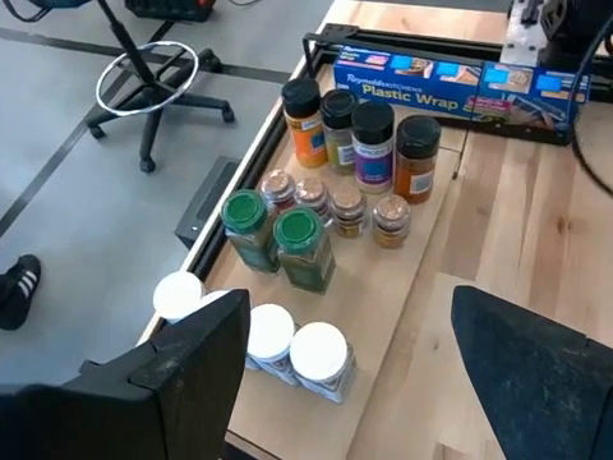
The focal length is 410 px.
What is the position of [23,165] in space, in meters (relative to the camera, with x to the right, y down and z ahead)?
(-1.299, -0.296, 1.894)

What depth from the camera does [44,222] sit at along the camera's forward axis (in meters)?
1.694

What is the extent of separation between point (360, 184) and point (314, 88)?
125 mm

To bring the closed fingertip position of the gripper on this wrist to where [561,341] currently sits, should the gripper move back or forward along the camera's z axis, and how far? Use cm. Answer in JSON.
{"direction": "back", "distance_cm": 3.8}

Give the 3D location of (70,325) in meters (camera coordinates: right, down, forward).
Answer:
(-0.819, 0.331, 1.430)

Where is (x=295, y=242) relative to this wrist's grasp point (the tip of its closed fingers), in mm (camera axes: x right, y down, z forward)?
(-21, -9, 261)

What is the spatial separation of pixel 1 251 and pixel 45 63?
1.211 meters

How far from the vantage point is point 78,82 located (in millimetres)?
2147

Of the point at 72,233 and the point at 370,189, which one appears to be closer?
the point at 370,189

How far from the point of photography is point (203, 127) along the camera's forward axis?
1.817 m

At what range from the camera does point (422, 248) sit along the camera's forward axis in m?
0.465

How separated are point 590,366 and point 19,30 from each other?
3281 millimetres

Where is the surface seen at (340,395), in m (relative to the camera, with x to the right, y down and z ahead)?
(0.030, 0.146, 0.363)

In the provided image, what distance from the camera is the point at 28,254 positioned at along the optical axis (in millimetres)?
1578

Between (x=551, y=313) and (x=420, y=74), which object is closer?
(x=551, y=313)

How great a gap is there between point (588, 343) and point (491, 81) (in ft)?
1.858

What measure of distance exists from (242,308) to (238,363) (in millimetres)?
12

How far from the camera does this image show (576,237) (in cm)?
48.6

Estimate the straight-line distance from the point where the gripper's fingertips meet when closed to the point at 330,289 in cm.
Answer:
35.0

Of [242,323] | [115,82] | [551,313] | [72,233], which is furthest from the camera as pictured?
[115,82]

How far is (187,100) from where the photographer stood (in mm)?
1780

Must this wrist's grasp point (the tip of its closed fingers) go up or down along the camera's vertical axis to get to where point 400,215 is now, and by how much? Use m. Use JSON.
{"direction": "up", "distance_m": 0.035}

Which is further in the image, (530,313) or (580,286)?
(580,286)

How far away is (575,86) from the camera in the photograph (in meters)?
0.514

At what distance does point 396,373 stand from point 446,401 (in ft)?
0.184

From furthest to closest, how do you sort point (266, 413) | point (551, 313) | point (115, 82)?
point (115, 82) > point (551, 313) > point (266, 413)

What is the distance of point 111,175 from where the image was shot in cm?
176.5
